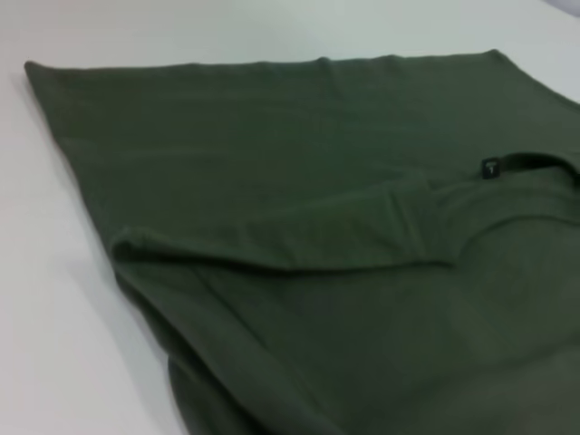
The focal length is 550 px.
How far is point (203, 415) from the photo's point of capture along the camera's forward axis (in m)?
0.23

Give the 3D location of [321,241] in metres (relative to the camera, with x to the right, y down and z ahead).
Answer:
(0.022, 0.013, 0.328)

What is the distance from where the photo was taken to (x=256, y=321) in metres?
0.27

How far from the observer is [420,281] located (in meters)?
0.32

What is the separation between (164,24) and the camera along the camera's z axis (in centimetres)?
54.4

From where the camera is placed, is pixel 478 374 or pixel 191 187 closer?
pixel 478 374

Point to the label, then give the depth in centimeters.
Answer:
[490, 168], 43.1 centimeters

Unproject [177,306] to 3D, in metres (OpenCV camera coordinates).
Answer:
(-0.052, 0.042, 0.269)

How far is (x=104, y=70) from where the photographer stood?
0.45 m

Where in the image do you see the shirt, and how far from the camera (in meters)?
(344,254), 0.323 meters

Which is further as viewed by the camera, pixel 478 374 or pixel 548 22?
pixel 548 22

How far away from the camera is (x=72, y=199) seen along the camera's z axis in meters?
0.32

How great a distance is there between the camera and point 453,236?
0.36 metres

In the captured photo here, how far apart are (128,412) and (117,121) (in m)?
0.23

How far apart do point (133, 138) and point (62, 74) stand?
3.92 inches

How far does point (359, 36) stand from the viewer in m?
0.62

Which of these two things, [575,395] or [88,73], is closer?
[575,395]

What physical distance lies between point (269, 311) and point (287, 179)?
0.12 m

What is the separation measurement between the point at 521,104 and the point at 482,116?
6.8 cm
